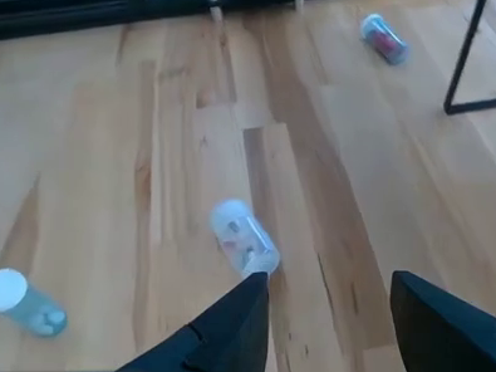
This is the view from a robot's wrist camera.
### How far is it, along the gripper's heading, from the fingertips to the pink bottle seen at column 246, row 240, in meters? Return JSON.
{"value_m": 0.190}

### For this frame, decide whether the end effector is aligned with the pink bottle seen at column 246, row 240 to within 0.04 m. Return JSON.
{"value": false}

